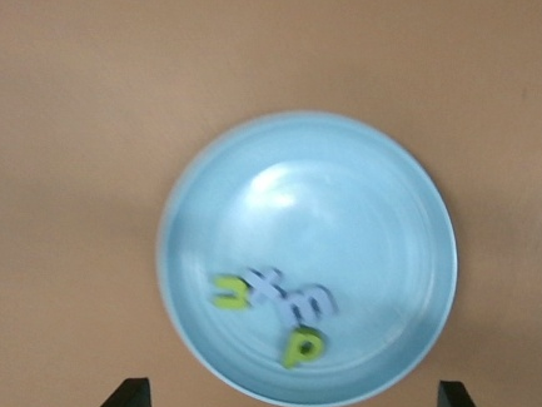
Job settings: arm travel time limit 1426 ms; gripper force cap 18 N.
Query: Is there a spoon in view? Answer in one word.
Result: No
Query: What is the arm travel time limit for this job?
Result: 1426 ms
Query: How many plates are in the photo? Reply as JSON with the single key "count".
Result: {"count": 1}
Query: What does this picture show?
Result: A slightly blurry view from above of a round blue plate on a brown surface, with a few green and pale purple-blue letter shapes on it and the dark tips of a gripper at the bottom edge.
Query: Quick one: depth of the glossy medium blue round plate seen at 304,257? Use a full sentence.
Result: The estimated depth of the glossy medium blue round plate seen at 304,257 from the camera is 342mm.
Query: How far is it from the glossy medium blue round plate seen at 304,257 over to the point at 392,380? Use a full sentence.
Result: The actual distance between the glossy medium blue round plate seen at 304,257 and the point at 392,380 is close to 102mm.
